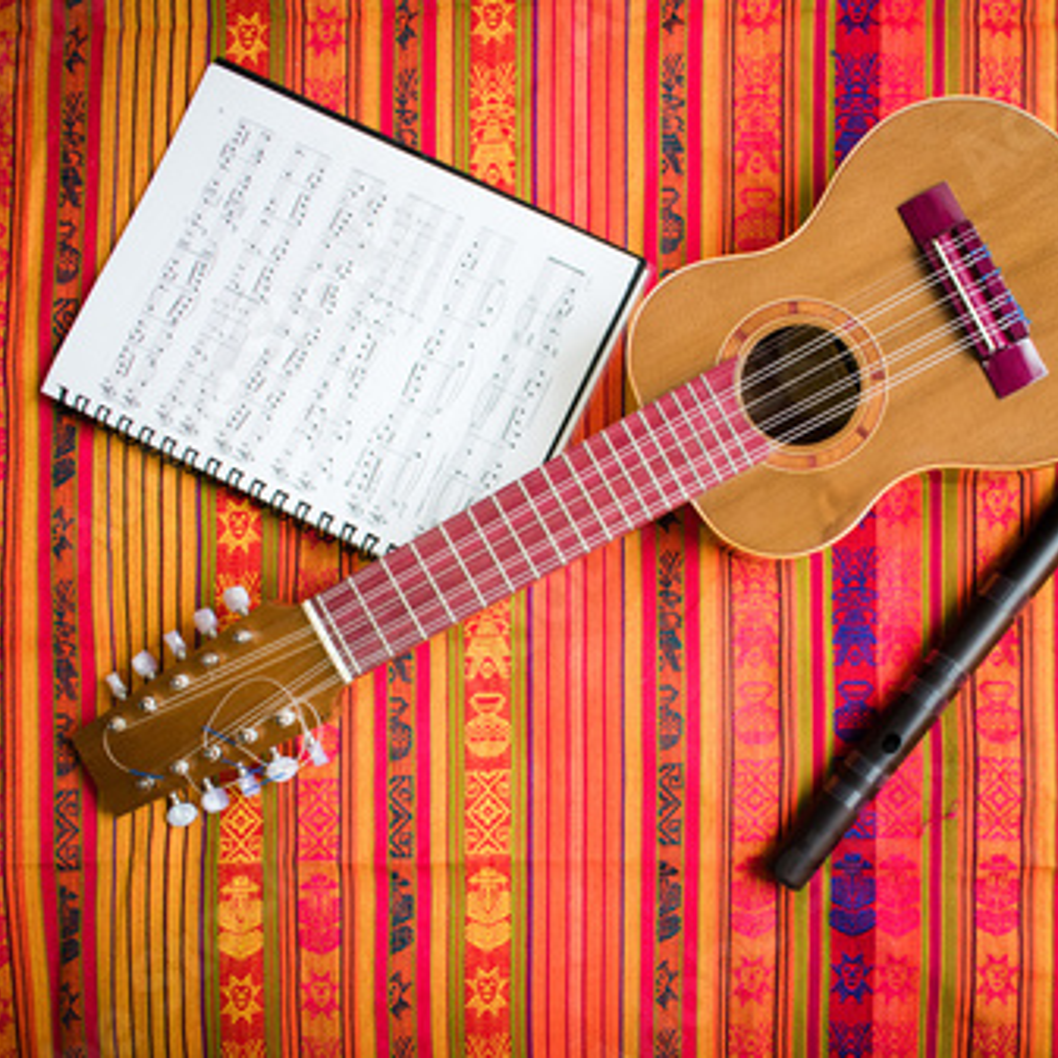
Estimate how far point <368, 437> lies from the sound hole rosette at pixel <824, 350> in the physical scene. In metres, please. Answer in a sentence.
The distance is about 0.274 metres.
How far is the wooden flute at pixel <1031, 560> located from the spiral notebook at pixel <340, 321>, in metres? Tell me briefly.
Approximately 0.437 metres.
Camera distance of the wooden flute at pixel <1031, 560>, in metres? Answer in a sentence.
I'd estimate 0.716 metres.
